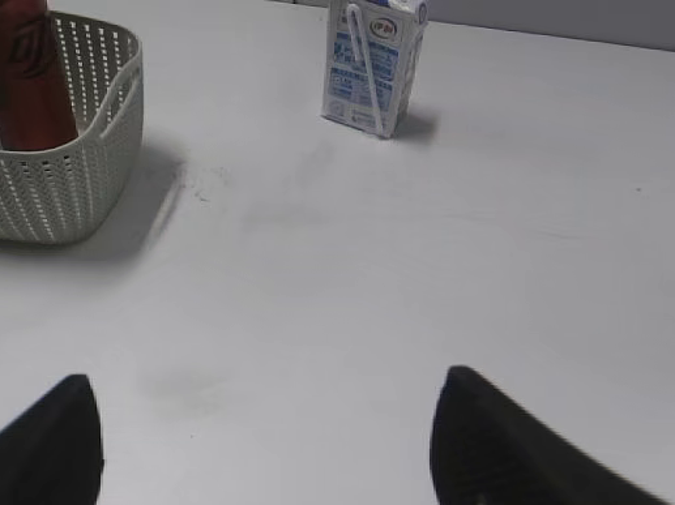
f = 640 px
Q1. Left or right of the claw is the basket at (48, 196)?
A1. For the basket, it's left.

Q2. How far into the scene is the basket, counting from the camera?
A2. 37.9cm, roughly.

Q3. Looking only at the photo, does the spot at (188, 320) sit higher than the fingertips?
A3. Yes.

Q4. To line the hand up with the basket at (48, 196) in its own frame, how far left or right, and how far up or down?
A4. You'd move 12.6cm left and 3.4cm down.

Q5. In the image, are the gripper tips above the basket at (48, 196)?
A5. No.

